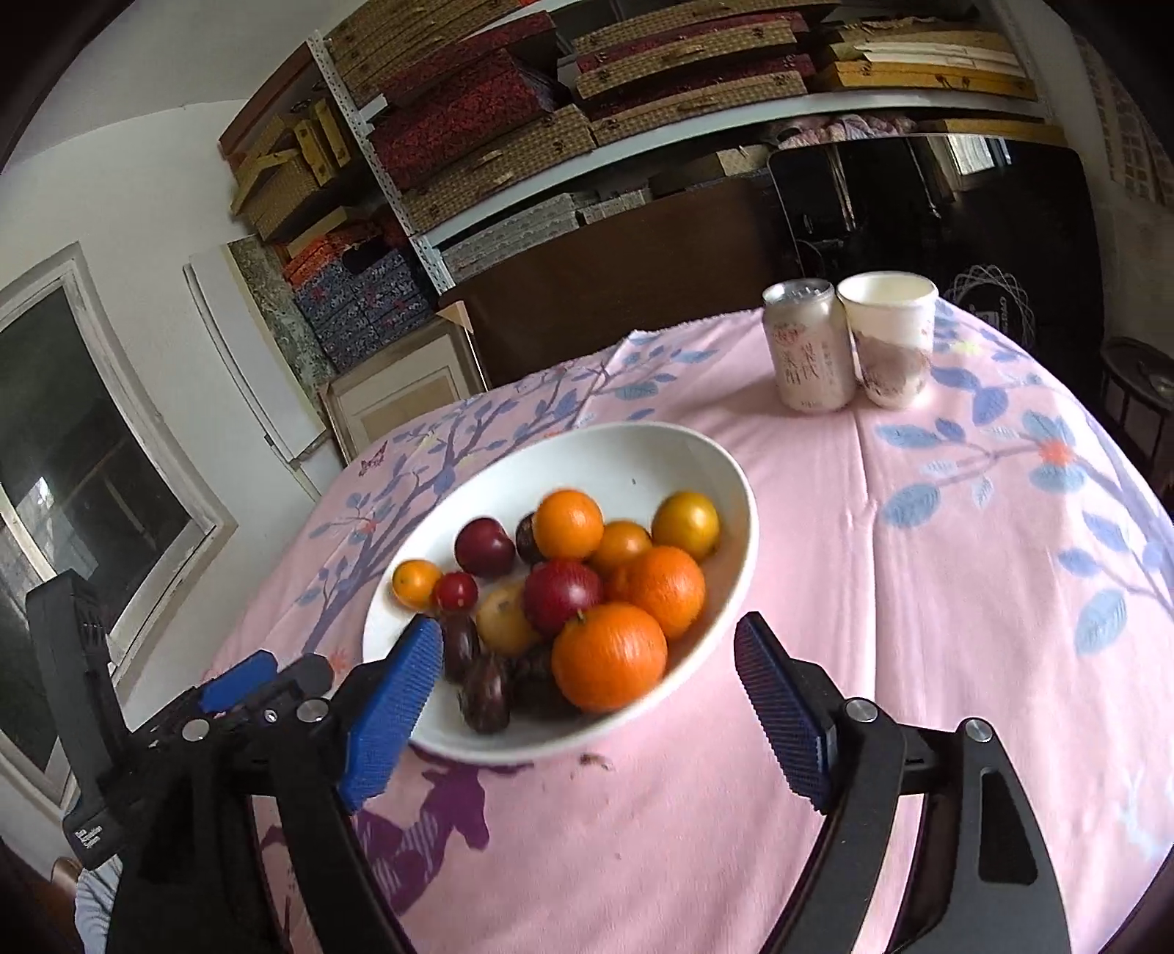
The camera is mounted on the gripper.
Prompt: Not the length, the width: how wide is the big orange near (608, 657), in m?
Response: About 0.045 m.

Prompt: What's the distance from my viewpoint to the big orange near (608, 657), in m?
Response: Close to 0.156 m.

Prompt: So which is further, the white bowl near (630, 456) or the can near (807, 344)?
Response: Farther: the white bowl

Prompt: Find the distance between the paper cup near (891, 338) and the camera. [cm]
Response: Estimated at 23.1 cm.

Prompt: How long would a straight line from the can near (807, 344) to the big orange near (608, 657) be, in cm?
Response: Straight line: 24.4 cm.

